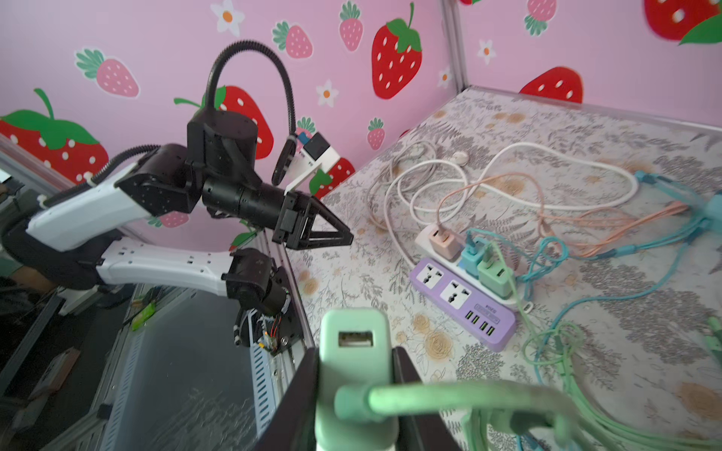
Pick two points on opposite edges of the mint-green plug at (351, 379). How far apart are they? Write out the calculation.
Physical size: about 2.4 cm
Opposite edges: (317, 379), (393, 379)
Size in the image = 393 - 317 = 76 px
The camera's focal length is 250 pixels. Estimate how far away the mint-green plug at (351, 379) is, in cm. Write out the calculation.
Depth = focal length * physical size / size in the image = 250 * 2.4 / 76 = 7.9 cm
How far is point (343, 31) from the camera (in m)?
0.639
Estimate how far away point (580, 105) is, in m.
0.557
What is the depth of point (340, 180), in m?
0.835
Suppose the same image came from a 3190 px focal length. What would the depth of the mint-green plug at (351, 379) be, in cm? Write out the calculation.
Depth = focal length * physical size / size in the image = 3190 * 2.4 / 76 = 100.7 cm
